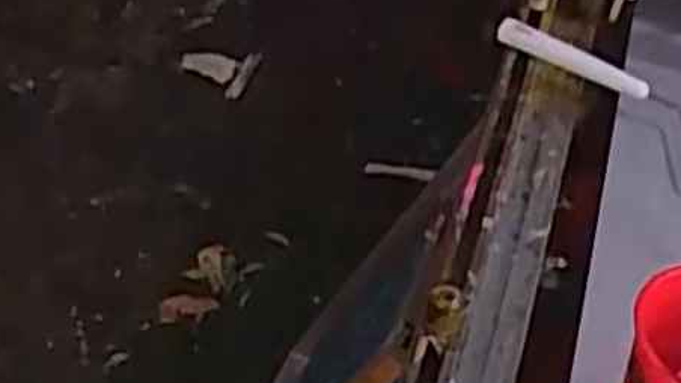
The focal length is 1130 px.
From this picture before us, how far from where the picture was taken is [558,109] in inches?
39.45

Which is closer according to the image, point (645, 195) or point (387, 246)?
point (645, 195)

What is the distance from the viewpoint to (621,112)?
96.7 centimetres

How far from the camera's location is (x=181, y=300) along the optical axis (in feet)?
5.991

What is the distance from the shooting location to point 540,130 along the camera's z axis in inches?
38.76

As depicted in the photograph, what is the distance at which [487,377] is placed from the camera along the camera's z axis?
0.800 meters

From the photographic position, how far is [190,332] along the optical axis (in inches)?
69.77

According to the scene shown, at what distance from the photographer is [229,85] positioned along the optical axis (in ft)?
7.327

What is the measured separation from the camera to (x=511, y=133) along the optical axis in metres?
0.956

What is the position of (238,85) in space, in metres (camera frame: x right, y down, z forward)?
(-0.198, -0.207, 2.220)

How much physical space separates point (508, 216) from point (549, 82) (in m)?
0.168

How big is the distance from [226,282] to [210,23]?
950mm

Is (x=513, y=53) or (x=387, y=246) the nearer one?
(x=513, y=53)

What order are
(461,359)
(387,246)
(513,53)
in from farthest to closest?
(387,246)
(513,53)
(461,359)

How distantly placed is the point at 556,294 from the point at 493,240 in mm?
106

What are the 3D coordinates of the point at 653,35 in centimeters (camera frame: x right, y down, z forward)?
(28.9, -14.4, 105.2)

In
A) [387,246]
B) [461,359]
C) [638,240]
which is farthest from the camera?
[387,246]

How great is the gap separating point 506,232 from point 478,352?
127 millimetres

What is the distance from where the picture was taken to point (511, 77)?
3.204ft

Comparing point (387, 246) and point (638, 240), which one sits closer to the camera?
point (638, 240)

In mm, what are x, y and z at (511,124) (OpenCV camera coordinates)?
(145, -57, 962)

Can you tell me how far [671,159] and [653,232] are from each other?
64 millimetres

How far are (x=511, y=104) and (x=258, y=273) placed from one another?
3.131 feet
